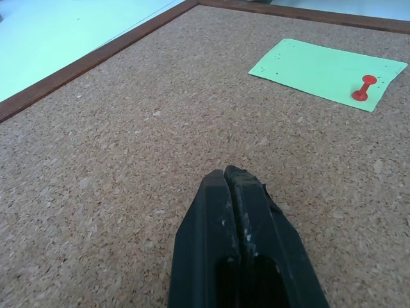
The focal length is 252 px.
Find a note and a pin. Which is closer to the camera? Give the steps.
Note: at (320, 68), depth ≈ 16.2 cm
Pin: at (363, 89), depth ≈ 13.6 cm
Compare the depths: 13.6 < 16.2
Closer to the camera: pin
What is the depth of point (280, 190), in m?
0.104
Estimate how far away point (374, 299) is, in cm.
7.6
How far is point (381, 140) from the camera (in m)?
0.118
